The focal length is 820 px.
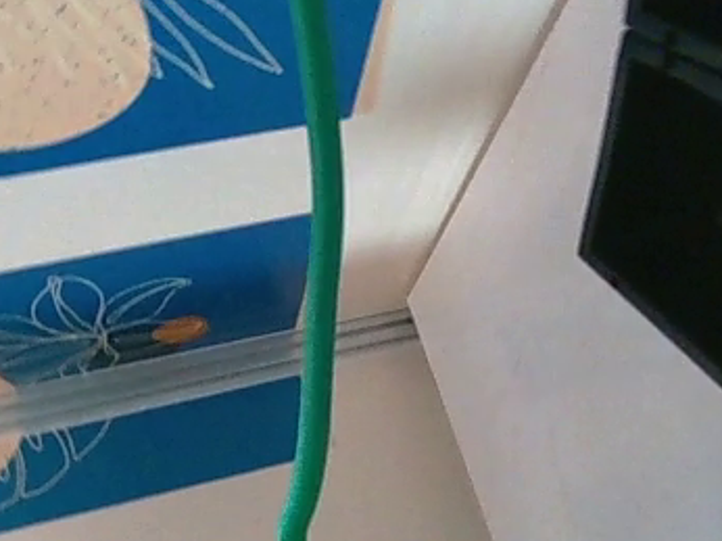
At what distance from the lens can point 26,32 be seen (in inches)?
17.68

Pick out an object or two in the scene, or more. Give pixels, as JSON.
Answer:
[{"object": "green cable", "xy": [320, 272]}]

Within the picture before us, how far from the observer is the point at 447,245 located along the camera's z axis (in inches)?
32.17

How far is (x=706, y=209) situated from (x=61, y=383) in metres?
0.668

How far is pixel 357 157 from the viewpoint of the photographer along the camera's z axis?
67.0cm

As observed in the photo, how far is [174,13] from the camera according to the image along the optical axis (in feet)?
1.560

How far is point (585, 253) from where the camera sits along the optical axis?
0.452 meters

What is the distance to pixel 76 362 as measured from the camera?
2.768 feet

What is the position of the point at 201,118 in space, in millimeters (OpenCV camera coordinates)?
(-110, -103, 565)

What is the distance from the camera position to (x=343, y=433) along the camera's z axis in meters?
0.931

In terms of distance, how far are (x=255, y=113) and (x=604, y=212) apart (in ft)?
0.840

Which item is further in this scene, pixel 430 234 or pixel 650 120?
pixel 430 234

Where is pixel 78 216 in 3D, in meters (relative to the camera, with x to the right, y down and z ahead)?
(-0.216, -0.042, 0.614)

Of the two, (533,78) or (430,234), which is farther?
(430,234)

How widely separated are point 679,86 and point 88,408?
693 millimetres

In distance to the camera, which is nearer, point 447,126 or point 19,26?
point 19,26

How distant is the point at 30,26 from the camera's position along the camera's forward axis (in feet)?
1.462

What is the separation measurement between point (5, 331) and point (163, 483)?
251 mm
